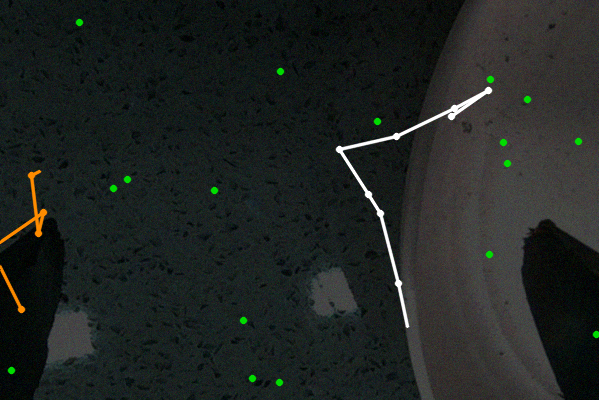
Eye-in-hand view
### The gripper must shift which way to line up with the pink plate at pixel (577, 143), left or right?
right

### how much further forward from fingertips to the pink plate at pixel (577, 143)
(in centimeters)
4.2 cm

